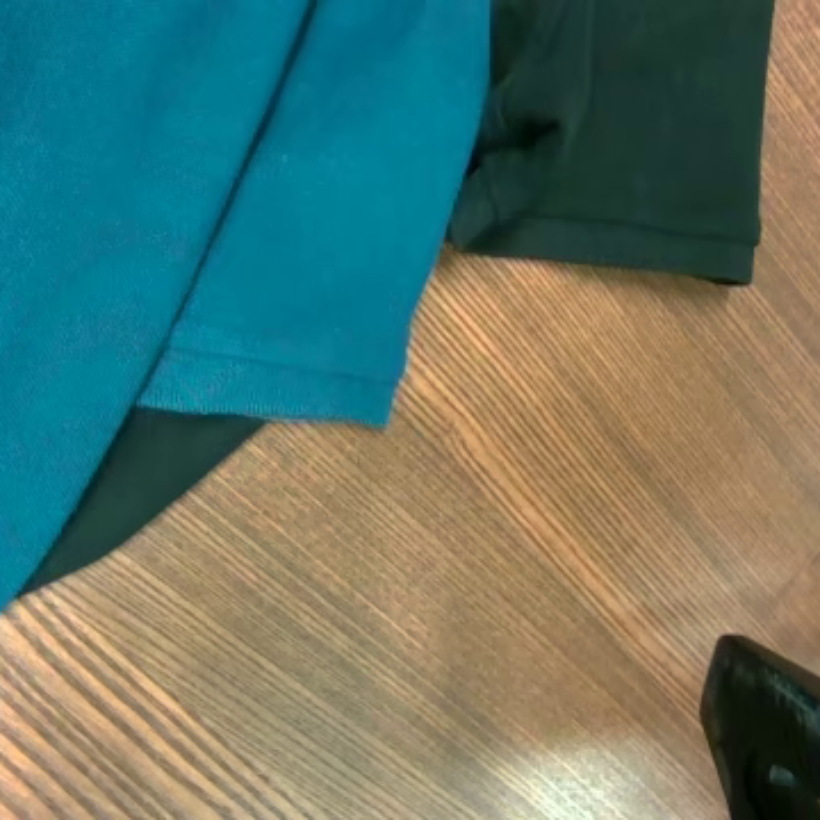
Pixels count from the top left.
Should the hand be moved left or right to match up with the black garment located at (613,167)?
right

In the image seen by the wrist camera, must the arm shift upward or downward to aim at the black garment located at (613,167)?
up

Give the depth of the black garment located at (613,167) relative to the camera. Report lengths in cm. Roughly is fine.
25

